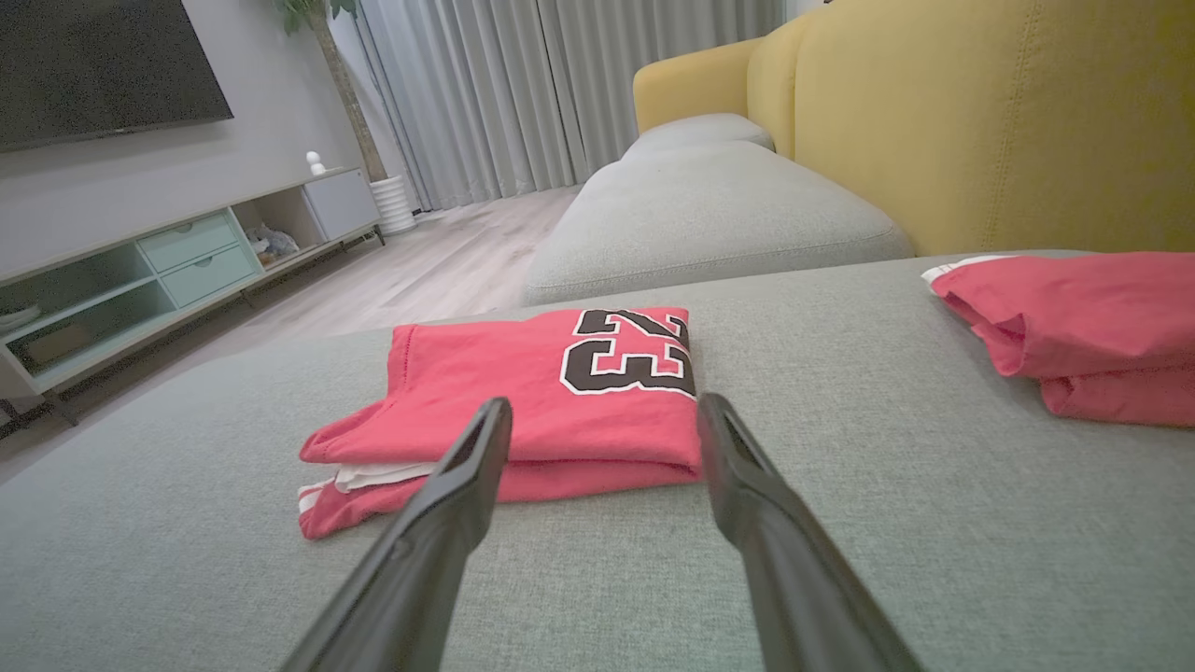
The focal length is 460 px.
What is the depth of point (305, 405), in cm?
36.3
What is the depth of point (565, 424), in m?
0.22
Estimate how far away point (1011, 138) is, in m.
0.45
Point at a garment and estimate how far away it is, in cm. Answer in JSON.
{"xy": [586, 367], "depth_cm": 25.3}
